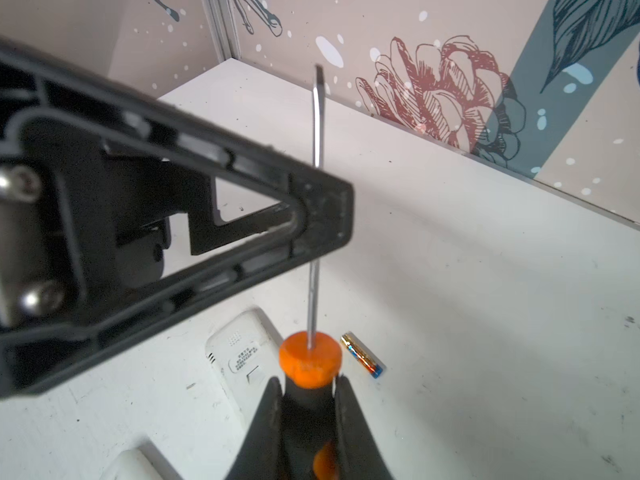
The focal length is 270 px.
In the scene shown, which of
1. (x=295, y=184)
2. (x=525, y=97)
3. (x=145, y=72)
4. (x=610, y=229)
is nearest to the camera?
(x=295, y=184)

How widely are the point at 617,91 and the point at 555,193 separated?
4.73 inches

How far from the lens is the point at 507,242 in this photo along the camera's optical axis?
0.312 meters

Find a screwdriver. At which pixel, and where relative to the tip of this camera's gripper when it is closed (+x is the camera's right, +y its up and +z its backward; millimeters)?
(311,360), offset (2, 16, 15)

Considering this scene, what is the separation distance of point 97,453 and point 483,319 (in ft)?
1.159

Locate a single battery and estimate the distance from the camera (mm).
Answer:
[363, 356], 242 mm

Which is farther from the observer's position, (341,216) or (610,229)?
(610,229)

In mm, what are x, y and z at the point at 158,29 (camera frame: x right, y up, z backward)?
(-309, 375, -494)

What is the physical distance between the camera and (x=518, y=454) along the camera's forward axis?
213 millimetres

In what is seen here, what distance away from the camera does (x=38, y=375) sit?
0.172 ft

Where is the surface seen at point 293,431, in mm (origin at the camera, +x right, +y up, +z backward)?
(-7, -46, -69)

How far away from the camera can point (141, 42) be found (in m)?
0.483

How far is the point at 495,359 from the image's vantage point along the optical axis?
248mm

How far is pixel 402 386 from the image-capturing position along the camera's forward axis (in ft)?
0.779

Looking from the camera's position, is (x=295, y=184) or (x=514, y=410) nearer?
(x=295, y=184)

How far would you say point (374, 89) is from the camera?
0.461 metres

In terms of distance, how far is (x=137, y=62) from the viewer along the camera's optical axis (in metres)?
0.493

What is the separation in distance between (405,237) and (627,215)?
28.4 centimetres

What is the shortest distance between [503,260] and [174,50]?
2.191 feet
